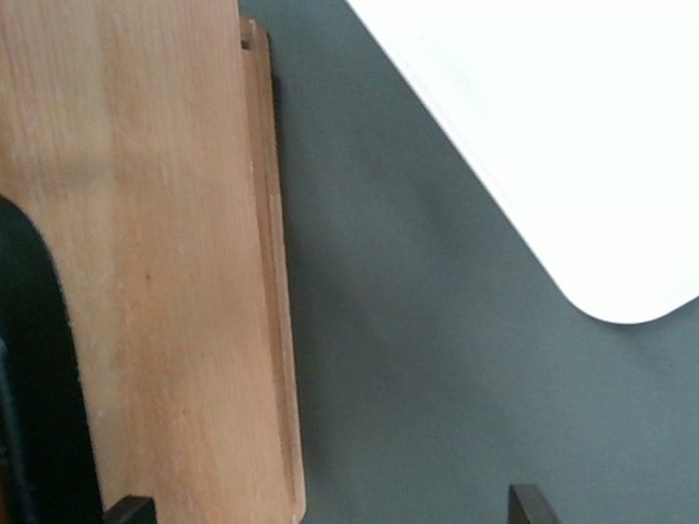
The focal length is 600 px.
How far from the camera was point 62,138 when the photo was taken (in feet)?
0.447

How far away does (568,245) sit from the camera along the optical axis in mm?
306

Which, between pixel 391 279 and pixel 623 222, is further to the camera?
pixel 391 279

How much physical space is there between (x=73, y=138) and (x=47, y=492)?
0.268ft

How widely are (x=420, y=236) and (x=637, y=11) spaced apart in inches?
6.10

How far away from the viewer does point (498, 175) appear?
317 millimetres

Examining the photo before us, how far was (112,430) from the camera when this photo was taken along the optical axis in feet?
0.478

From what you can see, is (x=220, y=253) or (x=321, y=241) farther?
(x=321, y=241)

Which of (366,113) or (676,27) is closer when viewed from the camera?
(676,27)

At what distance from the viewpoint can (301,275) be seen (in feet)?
1.304

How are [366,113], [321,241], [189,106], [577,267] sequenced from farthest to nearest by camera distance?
[321,241] → [366,113] → [577,267] → [189,106]

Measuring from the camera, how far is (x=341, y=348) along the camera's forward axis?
393 millimetres

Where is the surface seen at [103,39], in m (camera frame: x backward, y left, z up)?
(-0.149, 0.060, 0.054)

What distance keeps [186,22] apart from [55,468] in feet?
0.445

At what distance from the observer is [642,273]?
11.47 inches

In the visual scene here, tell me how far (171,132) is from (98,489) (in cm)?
10.4

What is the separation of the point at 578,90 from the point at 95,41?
22.7 cm

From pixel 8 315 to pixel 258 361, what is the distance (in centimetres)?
12.7

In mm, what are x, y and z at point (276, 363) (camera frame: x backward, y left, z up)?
(-383, 47, -66)

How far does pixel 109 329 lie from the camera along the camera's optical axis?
0.479 feet

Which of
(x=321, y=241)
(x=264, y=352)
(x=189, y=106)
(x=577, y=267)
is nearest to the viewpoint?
(x=189, y=106)

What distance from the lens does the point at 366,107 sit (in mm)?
352

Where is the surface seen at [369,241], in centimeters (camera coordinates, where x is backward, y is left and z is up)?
(-36.7, -1.2, 1.3)
